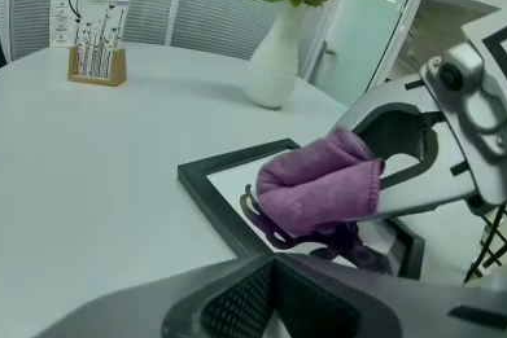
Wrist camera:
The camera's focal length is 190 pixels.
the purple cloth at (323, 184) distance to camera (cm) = 12
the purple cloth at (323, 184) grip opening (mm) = 54
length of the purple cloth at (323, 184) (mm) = 83
